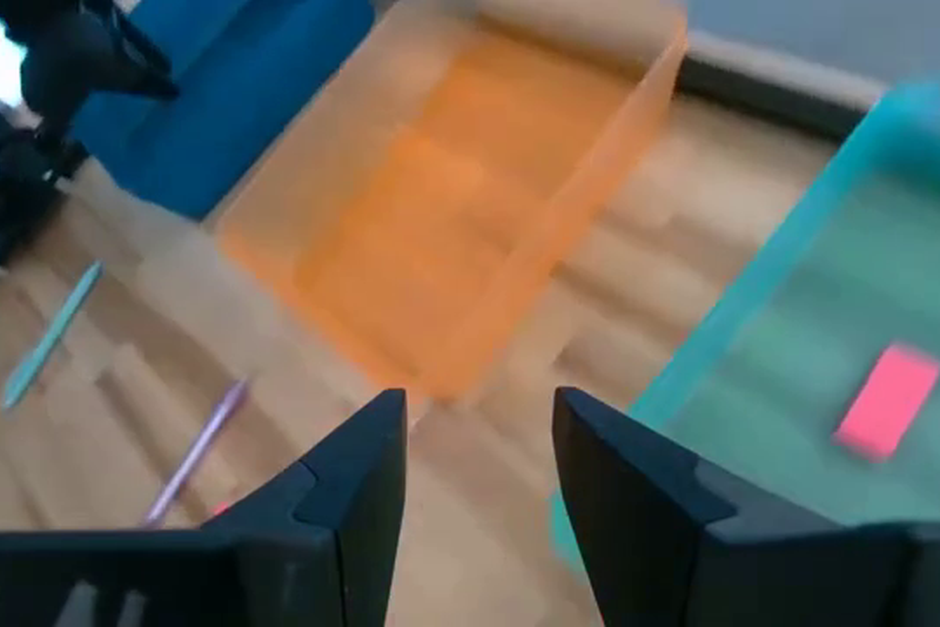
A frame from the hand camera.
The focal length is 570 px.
Do you need to move left to be aligned with the pink-red eraser at pixel [888, 399]? Answer yes or no. -> No
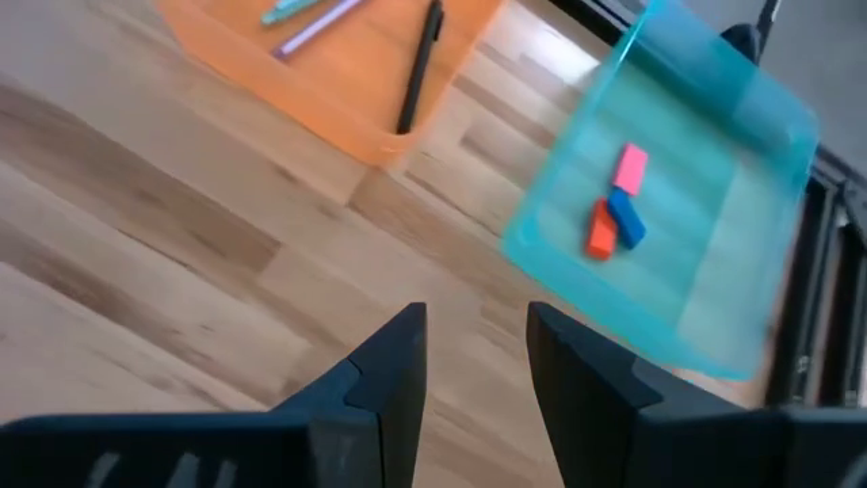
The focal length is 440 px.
Do you need to move left to be aligned with the black pen at pixel [421, 75]? Answer yes or no. -> Yes
